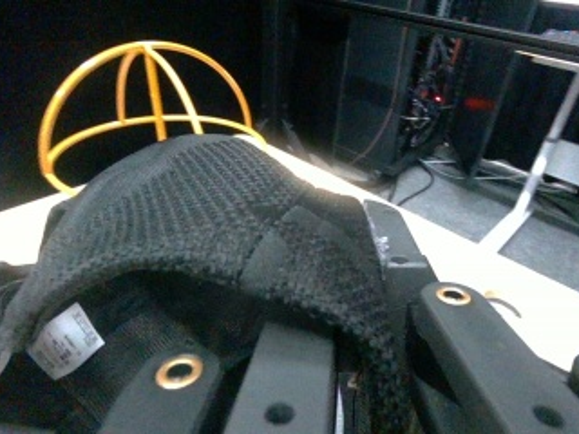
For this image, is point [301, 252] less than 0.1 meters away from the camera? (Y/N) Y
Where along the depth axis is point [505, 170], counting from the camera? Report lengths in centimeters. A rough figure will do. 198 centimeters
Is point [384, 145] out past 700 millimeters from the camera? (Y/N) Y
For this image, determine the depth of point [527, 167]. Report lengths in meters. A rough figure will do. 1.92 meters
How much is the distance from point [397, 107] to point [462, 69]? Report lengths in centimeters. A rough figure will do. 59 centimeters
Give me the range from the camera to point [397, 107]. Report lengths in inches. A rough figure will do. 61 inches
